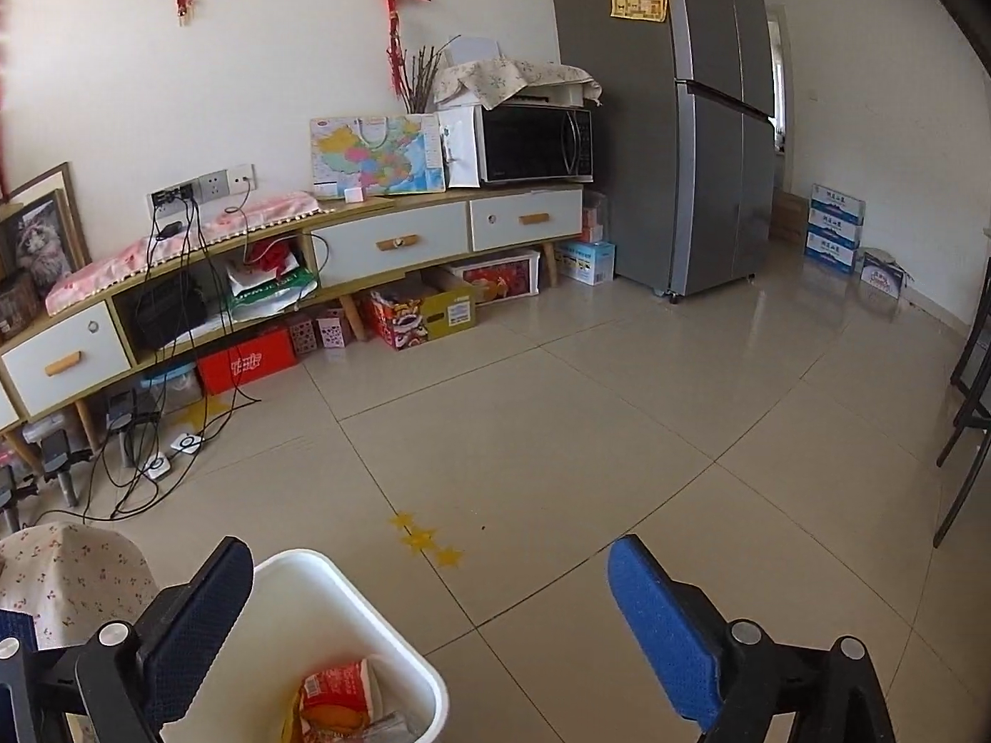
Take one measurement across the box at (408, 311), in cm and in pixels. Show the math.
Real size ≈ 32.1 cm
Edges: (372, 323), (475, 290)
Size in pixels = √((475 − 372)² + (323 − 290)²) = 108 px
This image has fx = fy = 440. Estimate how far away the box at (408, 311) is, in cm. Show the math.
Distance from the camera = focal length × real size / size in pixels = 440 × 32.1 / 108 = 130.8 cm
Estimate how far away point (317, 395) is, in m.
1.095
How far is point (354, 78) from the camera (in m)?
1.057
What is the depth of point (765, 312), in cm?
130.1
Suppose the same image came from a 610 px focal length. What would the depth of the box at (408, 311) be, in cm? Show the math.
Distance from the camera = focal length × real size / size in pixels = 610 × 32.1 / 108 = 181.3 cm
